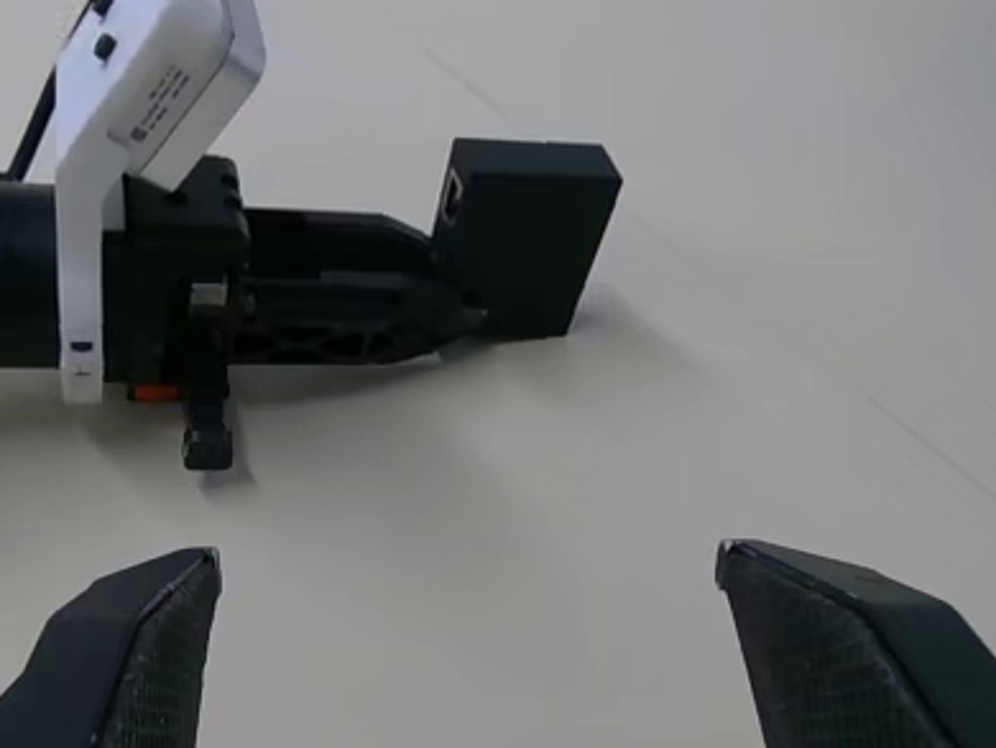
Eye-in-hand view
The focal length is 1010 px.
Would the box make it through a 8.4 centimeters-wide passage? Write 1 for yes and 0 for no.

1

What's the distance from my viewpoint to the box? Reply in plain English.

The box has a depth from the camera of 28.1 centimeters.

